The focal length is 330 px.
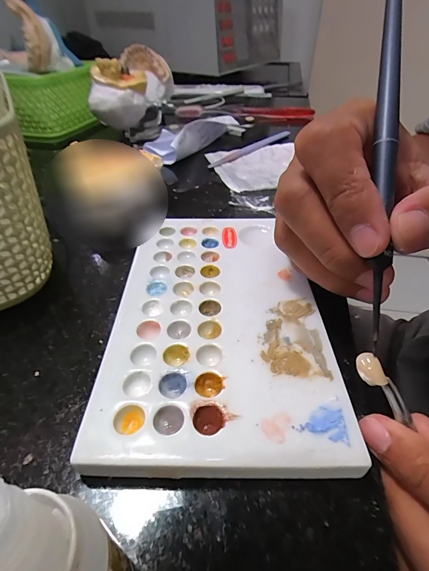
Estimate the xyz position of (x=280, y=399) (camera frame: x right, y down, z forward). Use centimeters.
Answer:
(2.4, 4.1, 11.8)

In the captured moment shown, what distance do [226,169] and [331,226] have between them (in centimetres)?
20.9

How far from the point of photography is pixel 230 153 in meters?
0.333

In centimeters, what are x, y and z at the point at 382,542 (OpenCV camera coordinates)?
(4.9, 7.5, 9.4)

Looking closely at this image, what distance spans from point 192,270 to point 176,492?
0.345 feet

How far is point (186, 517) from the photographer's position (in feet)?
0.324

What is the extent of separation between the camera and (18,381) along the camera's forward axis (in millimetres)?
136

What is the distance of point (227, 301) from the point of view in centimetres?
15.8

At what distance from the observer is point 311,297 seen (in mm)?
157

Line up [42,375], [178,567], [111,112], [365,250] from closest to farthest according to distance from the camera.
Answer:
1. [178,567]
2. [365,250]
3. [42,375]
4. [111,112]

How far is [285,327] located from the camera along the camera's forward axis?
14.4cm

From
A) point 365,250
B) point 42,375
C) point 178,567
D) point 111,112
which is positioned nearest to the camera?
point 178,567

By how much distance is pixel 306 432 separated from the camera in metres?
0.108

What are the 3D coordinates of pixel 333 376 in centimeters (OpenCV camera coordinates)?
(4.5, 3.5, 12.4)

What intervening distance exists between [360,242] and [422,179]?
0.175ft

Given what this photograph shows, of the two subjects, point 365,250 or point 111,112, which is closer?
point 365,250

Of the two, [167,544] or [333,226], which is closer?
[167,544]

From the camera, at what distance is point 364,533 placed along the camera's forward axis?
9.6 cm

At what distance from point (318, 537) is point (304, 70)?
128.7 centimetres

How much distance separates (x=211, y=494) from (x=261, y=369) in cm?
4.6

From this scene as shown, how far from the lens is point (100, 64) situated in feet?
1.002

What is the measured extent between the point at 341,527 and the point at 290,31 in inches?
44.68
